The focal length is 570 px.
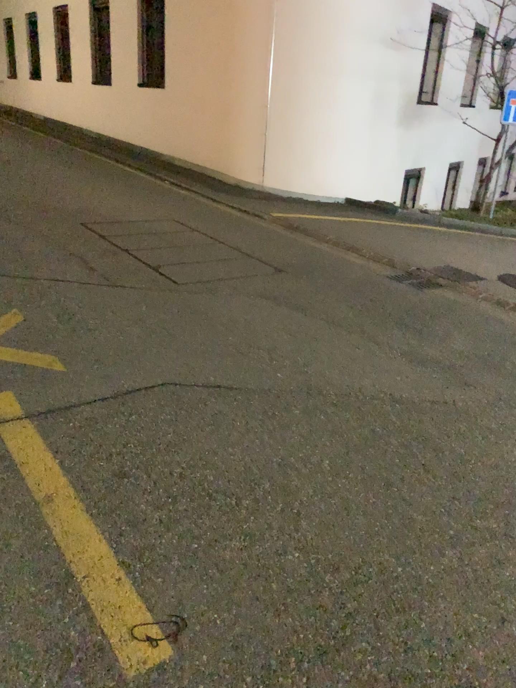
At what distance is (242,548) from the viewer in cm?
211

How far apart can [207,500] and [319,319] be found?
2.30 metres

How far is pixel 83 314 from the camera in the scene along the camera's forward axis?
13.1 ft

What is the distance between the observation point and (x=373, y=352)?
3938 millimetres

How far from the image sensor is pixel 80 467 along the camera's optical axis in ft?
8.02

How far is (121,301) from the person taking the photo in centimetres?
430

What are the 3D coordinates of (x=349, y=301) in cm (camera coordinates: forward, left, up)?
(488, -79, 30)

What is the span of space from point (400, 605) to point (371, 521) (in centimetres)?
41

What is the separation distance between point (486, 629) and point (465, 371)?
212 cm

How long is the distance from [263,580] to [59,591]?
0.68m

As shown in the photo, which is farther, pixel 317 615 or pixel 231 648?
pixel 317 615

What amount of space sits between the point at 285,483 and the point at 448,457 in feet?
2.93

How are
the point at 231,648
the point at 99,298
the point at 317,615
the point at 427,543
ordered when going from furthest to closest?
1. the point at 99,298
2. the point at 427,543
3. the point at 317,615
4. the point at 231,648

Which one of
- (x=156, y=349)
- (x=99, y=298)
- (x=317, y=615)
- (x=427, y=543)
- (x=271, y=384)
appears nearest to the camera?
(x=317, y=615)

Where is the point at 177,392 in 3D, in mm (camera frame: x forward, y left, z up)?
(3135, 438, -308)

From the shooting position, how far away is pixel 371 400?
10.8 feet

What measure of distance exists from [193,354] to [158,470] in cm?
119

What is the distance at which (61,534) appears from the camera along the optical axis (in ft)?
6.83

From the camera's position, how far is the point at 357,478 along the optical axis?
2.58 meters

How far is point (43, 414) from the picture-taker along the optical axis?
2820 millimetres

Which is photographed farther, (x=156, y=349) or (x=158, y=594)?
(x=156, y=349)

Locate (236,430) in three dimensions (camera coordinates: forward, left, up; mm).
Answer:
(2848, 102, -468)

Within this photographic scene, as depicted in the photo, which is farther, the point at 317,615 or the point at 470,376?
the point at 470,376
